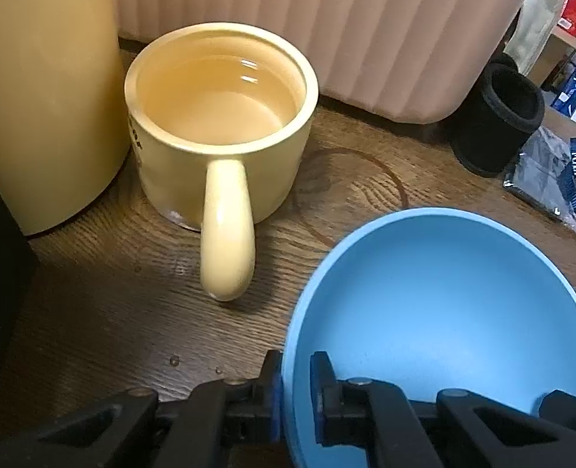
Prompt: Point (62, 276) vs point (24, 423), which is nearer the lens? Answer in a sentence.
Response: Point (24, 423) is nearer the lens.

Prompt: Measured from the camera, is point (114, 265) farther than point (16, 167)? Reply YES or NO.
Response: YES

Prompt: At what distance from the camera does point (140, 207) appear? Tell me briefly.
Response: Somewhere near 24.5 cm.

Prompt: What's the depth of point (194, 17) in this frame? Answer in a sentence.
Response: The depth is 25.9 cm.

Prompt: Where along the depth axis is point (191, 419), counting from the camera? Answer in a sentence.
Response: Its depth is about 8.1 cm.

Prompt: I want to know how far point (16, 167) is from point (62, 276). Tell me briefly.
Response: Roughly 7.2 cm in a straight line.

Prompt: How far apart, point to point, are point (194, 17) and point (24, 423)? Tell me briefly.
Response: About 26.1 cm, straight-line.

